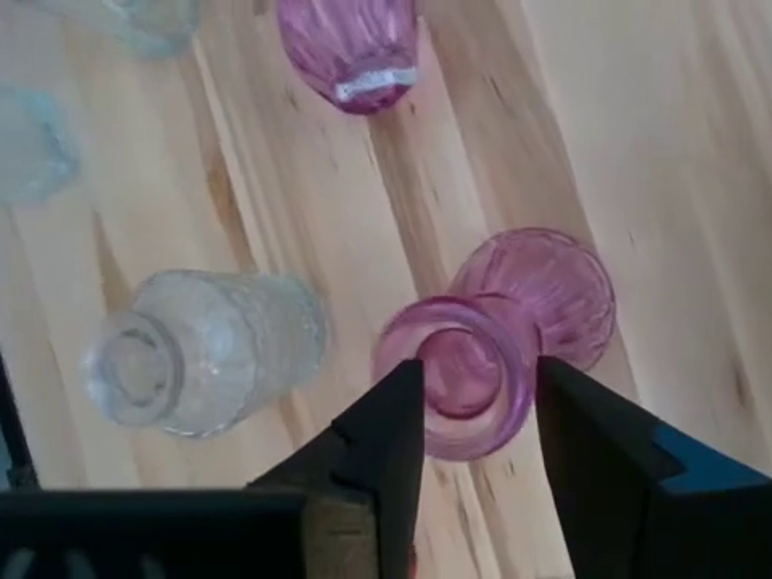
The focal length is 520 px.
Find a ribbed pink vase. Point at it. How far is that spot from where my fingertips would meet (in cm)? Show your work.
Where the fingertips would meet: pixel (481, 378), depth ≈ 10.9 cm
Ribbed pink vase: pixel (348, 37), depth ≈ 20.7 cm
Forward = object depth - fingertip depth = 20.7 - 10.9 = 9.8 cm
Right of the fingertips ≈ -4.3 cm
Down from the fingertips ≈ -11.9 cm
Distance = √(forward² + right² + down²) = √(9.8² + (-4.3)² + (-11.9)²) = 16.0 cm
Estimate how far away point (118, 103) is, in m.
0.311
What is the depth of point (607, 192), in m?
0.229
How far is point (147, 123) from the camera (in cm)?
30.5
